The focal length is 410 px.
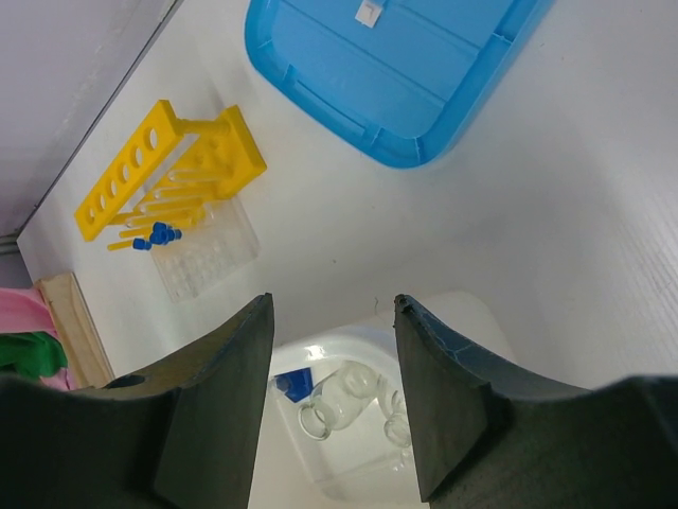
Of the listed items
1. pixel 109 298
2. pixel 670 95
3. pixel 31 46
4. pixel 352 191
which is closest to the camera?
pixel 670 95

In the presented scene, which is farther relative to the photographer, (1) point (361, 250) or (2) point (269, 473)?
(2) point (269, 473)

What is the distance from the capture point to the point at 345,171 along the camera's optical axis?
38.2 centimetres

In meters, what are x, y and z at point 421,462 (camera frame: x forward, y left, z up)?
(0.104, -0.021, -0.053)

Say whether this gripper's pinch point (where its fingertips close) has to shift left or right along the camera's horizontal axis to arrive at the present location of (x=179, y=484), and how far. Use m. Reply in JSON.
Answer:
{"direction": "left", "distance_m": 0.024}

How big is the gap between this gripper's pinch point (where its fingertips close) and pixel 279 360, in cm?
8.2

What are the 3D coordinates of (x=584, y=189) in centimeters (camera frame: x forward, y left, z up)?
(28.0, -16.7, 4.5)

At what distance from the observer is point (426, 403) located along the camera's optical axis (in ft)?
0.322

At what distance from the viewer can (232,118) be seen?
1.417 ft

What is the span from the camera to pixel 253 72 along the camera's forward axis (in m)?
0.421

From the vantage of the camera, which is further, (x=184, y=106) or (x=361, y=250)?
(x=184, y=106)

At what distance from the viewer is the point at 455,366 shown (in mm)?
83

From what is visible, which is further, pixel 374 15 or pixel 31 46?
pixel 31 46

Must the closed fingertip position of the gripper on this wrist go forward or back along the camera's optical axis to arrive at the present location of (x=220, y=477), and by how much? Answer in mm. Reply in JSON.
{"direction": "back", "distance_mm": 69}

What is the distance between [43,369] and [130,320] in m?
0.285

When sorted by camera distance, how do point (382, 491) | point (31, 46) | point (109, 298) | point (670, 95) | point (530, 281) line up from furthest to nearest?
point (109, 298), point (31, 46), point (382, 491), point (530, 281), point (670, 95)

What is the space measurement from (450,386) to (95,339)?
2.564 feet

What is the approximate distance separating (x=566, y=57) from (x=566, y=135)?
5.0 cm

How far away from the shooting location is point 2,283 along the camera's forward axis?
805 mm

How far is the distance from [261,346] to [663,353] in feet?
0.933

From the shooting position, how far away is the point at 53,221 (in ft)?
2.402

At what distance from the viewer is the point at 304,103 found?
1.227ft

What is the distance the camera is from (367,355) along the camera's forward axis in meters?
0.185

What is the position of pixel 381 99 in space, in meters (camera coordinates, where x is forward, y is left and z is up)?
(0.340, -0.035, 0.129)

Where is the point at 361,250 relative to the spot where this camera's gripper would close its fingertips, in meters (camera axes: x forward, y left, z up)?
(0.238, -0.023, 0.022)

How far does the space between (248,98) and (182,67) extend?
11.3 cm

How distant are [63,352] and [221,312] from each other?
1.436 feet
